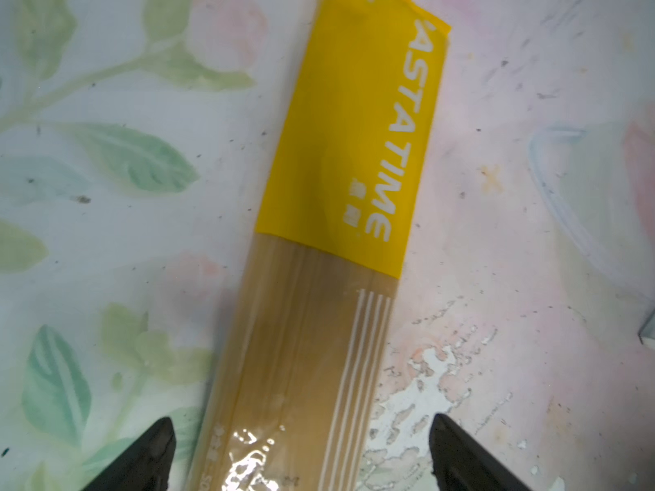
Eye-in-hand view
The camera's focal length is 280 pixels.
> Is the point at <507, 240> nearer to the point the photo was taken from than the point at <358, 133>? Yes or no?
No.
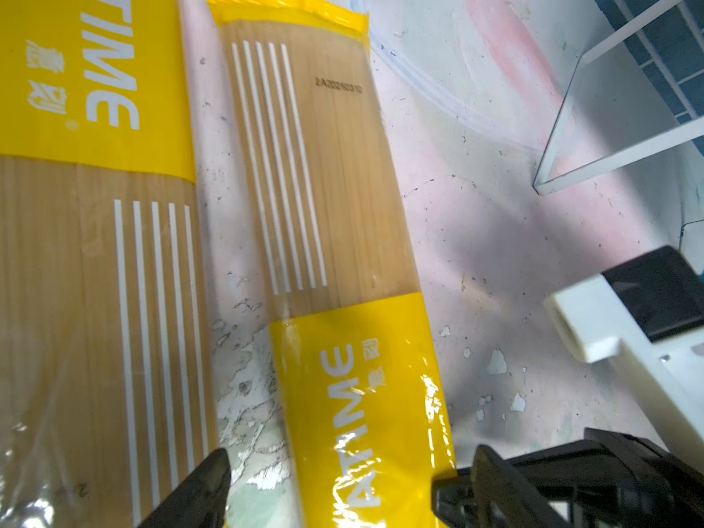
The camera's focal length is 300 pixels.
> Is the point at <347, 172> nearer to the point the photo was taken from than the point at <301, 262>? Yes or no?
No.
